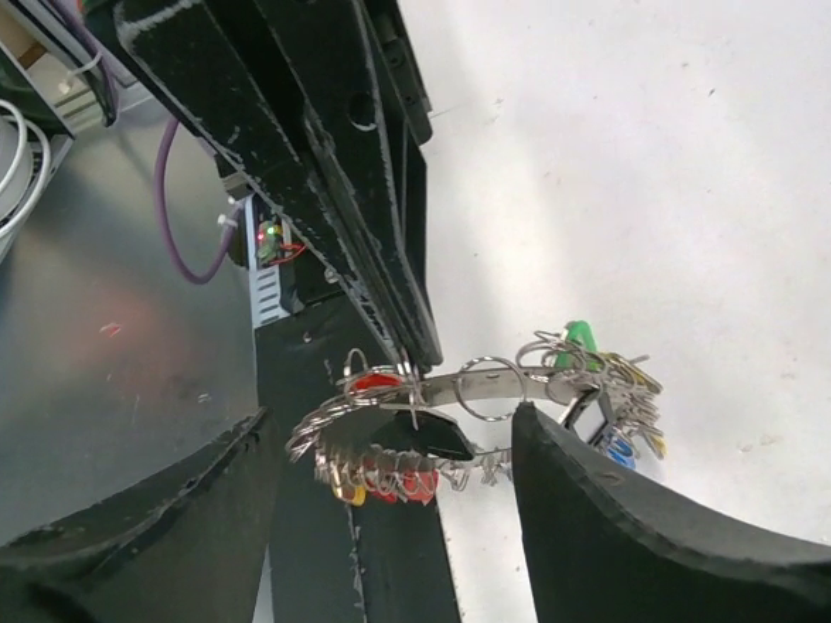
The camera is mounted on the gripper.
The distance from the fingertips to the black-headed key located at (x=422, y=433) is 2.6 inches.
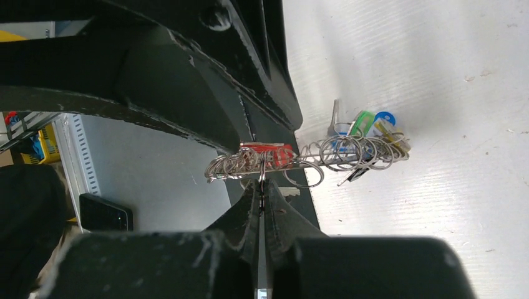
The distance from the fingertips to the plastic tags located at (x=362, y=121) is 7.3 inches.
